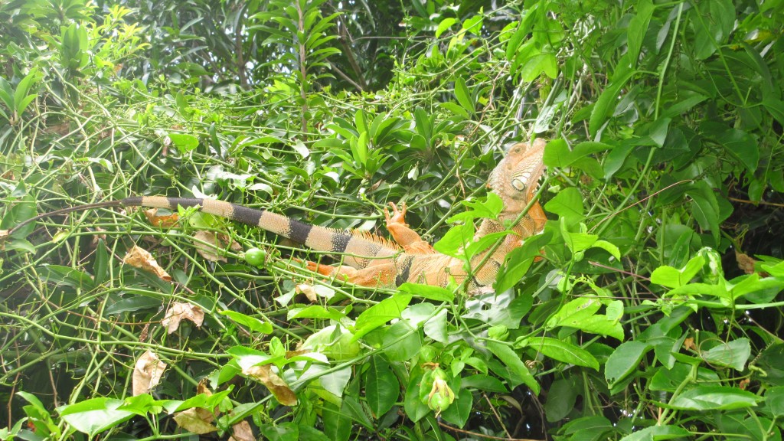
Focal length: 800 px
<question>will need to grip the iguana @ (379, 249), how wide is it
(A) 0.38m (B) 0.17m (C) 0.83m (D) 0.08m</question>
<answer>B</answer>
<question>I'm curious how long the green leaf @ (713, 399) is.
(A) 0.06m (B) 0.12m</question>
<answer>B</answer>
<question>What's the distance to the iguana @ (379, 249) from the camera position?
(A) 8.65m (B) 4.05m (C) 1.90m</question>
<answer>C</answer>
